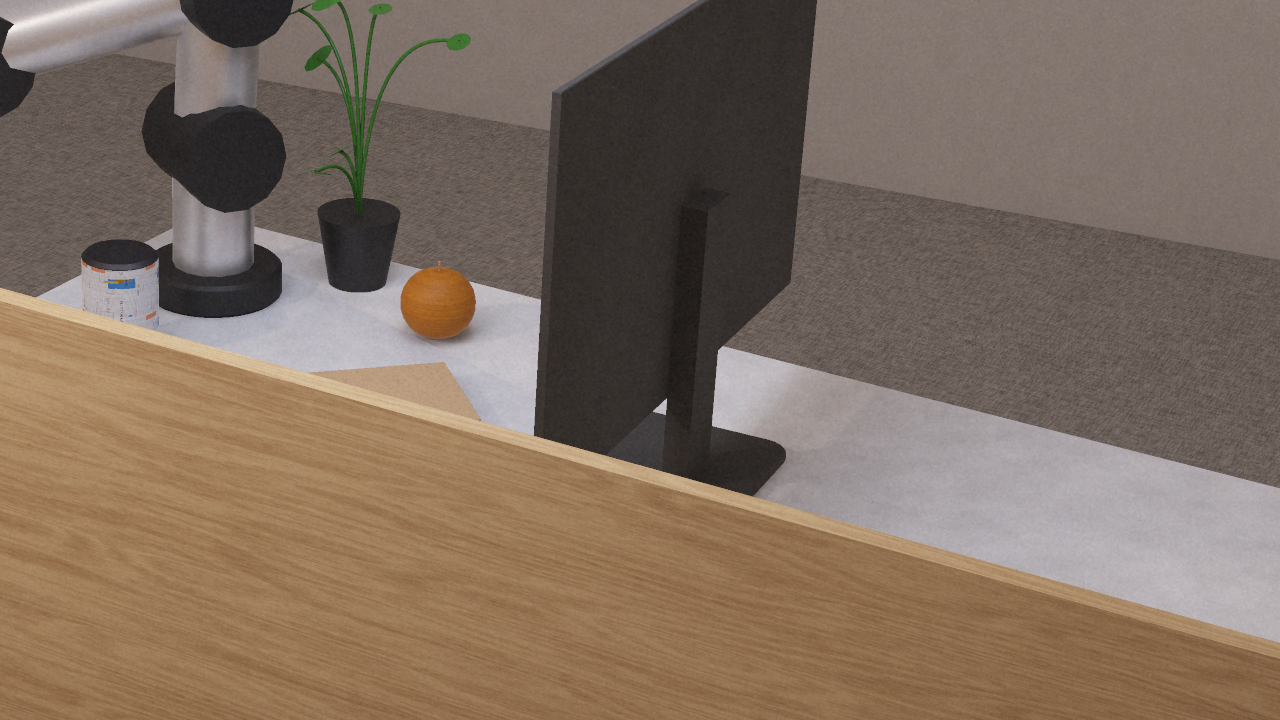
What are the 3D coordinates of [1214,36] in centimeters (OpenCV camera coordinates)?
(112.7, -63.5, 530.7)

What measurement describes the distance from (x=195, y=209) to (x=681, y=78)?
674 mm

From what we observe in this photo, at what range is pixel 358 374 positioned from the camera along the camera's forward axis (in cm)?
262.2

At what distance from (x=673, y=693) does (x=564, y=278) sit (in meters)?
0.419

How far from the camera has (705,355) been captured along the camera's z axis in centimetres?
243.8

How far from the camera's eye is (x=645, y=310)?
2.345 metres

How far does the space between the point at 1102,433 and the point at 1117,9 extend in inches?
43.70

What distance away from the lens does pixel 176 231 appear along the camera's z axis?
9.136 ft

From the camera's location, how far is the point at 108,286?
8.563ft

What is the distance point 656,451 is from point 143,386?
0.668 metres

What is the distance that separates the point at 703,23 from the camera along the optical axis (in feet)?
7.621

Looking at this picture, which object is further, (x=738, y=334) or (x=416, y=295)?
(x=738, y=334)

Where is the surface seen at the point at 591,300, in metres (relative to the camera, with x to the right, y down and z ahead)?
(-0.040, -0.049, 2.220)

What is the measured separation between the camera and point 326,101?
5940 millimetres

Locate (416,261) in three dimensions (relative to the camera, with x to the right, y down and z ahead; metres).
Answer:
(-0.424, -0.187, 5.126)

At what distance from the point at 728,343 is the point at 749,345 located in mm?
38

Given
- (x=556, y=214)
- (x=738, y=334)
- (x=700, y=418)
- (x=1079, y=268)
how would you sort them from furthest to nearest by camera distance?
1. (x=1079, y=268)
2. (x=738, y=334)
3. (x=700, y=418)
4. (x=556, y=214)

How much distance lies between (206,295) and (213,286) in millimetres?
12

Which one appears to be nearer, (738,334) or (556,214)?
(556,214)

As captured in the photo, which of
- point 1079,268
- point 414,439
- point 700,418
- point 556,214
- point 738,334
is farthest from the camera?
point 1079,268

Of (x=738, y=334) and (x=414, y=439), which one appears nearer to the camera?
(x=414, y=439)

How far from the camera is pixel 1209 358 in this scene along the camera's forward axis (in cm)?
494.6

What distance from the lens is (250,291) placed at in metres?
2.778
